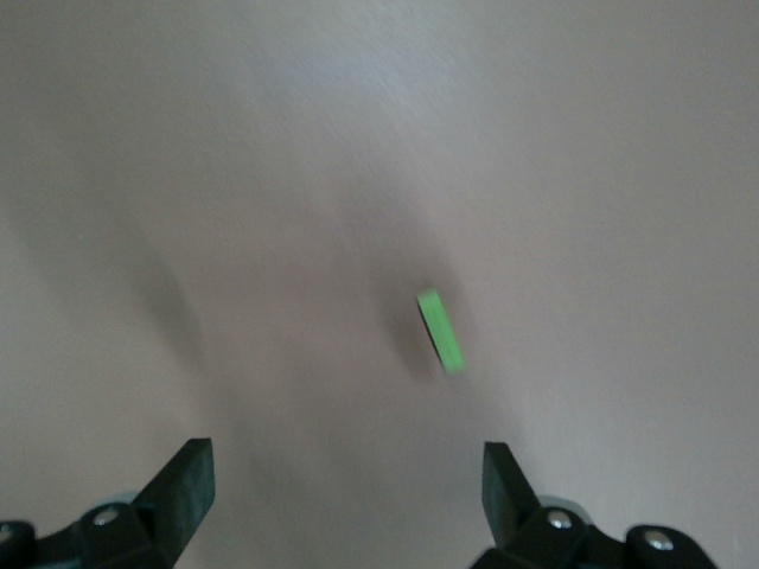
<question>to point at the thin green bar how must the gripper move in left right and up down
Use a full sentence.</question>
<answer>The end effector points straight at the thin green bar after shifting 3.0 centimetres to the right and 5.0 centimetres up.</answer>
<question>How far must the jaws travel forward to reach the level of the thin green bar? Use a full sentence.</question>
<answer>In the gripper's forward direction, the gap from the tips to the thin green bar measures 2.0 centimetres.</answer>
